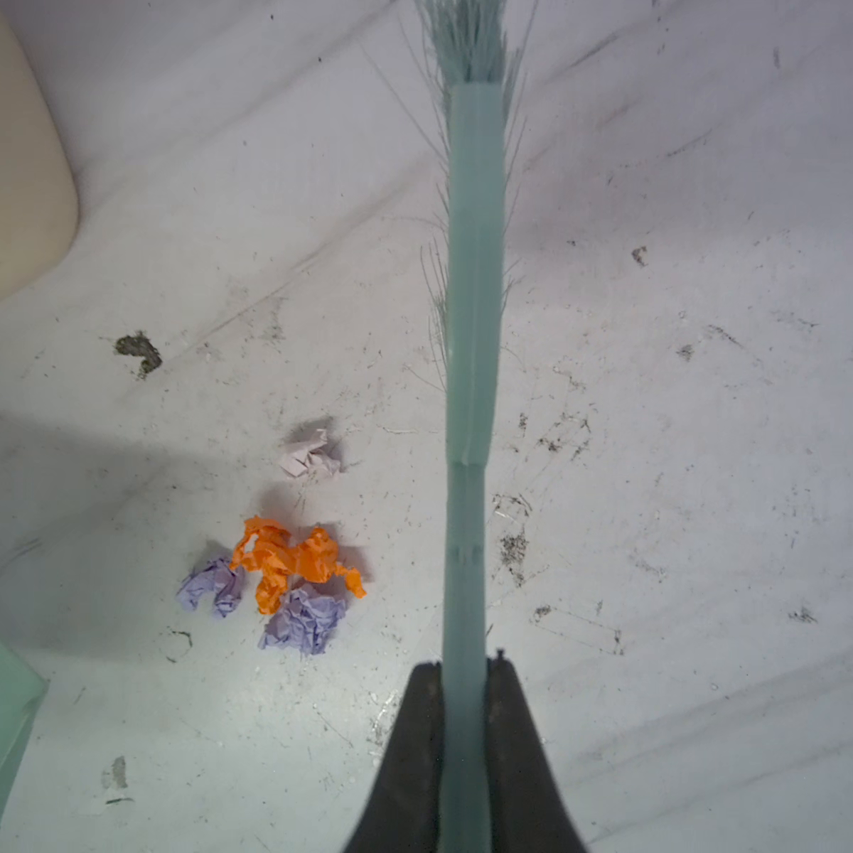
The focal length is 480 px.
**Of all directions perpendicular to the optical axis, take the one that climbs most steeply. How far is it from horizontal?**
About 10°.

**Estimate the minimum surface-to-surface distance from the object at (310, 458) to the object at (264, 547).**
About 2.6 cm.

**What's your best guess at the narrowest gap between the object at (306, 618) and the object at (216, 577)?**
About 2.3 cm.

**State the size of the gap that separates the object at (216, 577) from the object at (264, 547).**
About 1.0 cm.

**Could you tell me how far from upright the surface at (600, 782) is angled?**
About 90°.

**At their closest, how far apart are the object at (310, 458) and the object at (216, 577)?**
About 6.5 cm.

